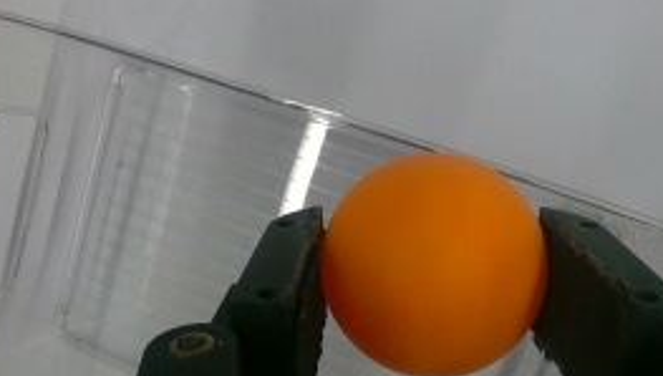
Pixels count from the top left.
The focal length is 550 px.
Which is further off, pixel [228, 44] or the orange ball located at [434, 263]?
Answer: pixel [228, 44]
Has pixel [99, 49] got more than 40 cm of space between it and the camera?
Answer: No
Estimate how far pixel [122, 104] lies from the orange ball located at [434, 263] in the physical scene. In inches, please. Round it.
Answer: The distance is about 10 in.
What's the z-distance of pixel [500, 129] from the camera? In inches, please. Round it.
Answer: 9 in.
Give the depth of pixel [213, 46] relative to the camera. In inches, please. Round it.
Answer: Roughly 11 in from the viewpoint.
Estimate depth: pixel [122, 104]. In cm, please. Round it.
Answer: Roughly 29 cm from the viewpoint.
